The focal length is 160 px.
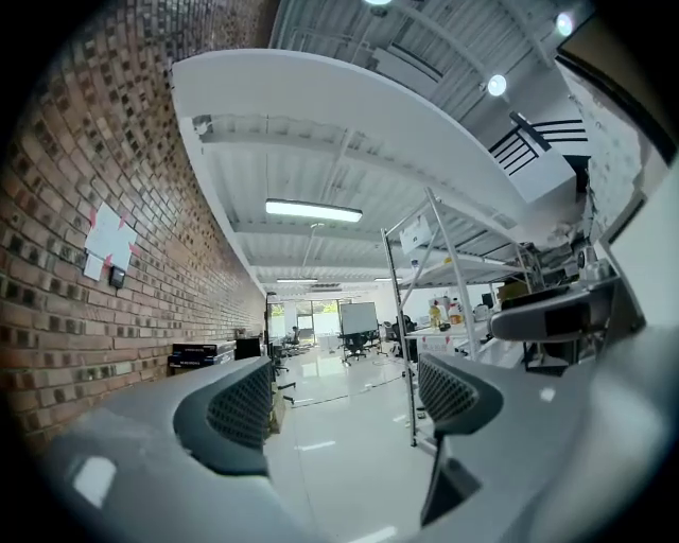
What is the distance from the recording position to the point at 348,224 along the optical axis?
2.831m

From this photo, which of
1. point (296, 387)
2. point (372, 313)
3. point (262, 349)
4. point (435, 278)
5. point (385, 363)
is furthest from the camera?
point (372, 313)

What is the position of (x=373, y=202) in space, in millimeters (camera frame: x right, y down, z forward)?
(432, -1147, 2294)

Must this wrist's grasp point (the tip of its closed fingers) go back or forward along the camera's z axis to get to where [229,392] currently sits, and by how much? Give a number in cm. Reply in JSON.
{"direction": "back", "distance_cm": 6.4}

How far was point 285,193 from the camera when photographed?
6.313 ft

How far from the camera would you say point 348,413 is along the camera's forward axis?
5.591 feet

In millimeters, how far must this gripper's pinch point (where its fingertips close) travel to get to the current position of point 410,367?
1327

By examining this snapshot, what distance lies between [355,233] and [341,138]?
1.831 meters

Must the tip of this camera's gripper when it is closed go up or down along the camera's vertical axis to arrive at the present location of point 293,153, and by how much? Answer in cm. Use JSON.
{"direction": "up", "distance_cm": 120.2}

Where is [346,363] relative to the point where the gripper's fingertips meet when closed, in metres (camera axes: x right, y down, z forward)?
(0.014, 2.285, 3.958)

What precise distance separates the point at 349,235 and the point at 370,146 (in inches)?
66.27

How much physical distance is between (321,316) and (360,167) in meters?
3.877

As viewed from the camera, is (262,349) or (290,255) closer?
(262,349)

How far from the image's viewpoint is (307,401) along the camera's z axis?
6.769 feet

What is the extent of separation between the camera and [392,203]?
2.334m

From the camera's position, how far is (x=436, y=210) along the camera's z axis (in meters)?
0.902

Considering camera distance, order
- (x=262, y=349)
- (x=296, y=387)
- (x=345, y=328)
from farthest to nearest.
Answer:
(x=345, y=328) > (x=296, y=387) > (x=262, y=349)

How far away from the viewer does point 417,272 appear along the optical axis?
107.6 centimetres

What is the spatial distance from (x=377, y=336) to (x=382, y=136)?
16.662ft

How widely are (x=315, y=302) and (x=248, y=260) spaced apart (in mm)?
2115

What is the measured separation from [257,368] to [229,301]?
264.9 cm

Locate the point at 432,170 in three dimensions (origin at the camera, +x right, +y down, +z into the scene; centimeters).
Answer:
(111.8, -138.5, 170.2)

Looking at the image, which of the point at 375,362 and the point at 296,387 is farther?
the point at 375,362

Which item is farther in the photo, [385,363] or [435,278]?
[385,363]

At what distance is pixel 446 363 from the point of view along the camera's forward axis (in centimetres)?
6.7

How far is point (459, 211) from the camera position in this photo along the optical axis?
1.036 meters

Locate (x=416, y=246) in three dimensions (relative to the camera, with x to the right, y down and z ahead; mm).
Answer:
(530, -231, 1138)
